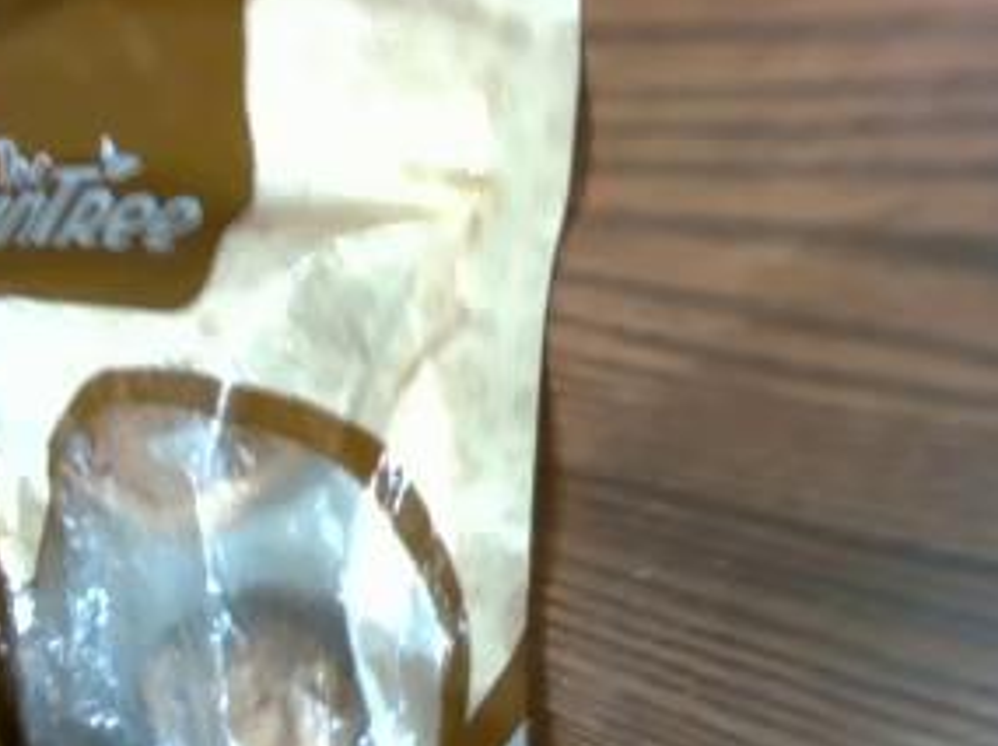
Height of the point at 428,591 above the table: 0.7 in
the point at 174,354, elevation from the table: 1.2 in
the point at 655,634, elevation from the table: 0.0 in
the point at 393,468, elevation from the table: 0.7 in
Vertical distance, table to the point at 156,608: 1.4 in
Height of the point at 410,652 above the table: 0.8 in
